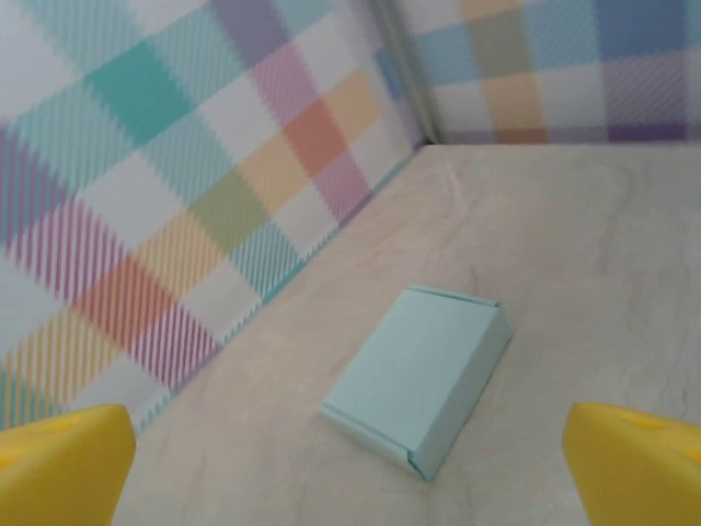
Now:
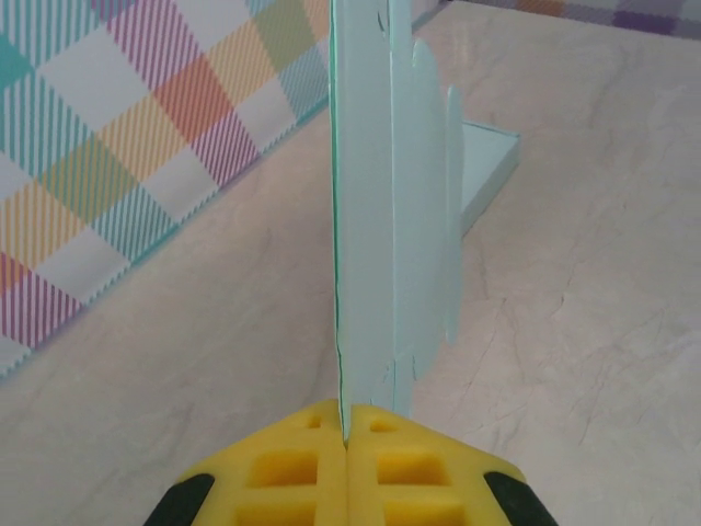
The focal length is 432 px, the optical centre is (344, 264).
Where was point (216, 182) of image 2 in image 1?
[166, 383]
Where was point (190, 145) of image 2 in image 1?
[126, 348]
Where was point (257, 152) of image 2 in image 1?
[216, 341]
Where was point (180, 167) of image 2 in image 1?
[115, 375]
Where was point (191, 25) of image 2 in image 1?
[113, 226]
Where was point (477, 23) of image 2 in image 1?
[451, 165]
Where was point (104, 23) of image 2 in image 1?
[4, 243]
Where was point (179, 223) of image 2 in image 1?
hidden
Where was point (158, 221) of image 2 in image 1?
hidden
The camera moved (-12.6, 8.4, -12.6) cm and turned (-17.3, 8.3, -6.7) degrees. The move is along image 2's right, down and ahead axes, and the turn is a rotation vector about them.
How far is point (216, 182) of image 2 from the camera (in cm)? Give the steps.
Match in image 1: (166, 383)
Lens distortion: small
Without the rotation = (166, 383) rotated by (17.3, -8.3, 6.7) degrees = (88, 227)
Parallax in x = 88 - 216 = -128 px
Pixels from centre = 88 - 344 = -256 px
Depth = (focal length * move right - pixels from centre * move ahead) / parallax = (432 * (-12.6) - (-256) * (-12.6)) / (-128) = (-5443.2 - 3225.6) / (-128) = -8668.8 / (-128) = 67.7 cm
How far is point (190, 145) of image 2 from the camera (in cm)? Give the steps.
Match in image 1: (126, 348)
Lens distortion: small
Without the rotation = (126, 348) rotated by (17.3, -8.3, 6.7) degrees = (40, 186)
Parallax in x = 40 - 190 = -150 px
Pixels from centre = 40 - 344 = -304 px
Depth = (focal length * move right - pixels from centre * move ahead) / parallax = (432 * (-12.6) - (-304) * (-12.6)) / (-150) = (-5443.2 - 3830.4) / (-150) = -9273.6 / (-150) = 61.8 cm
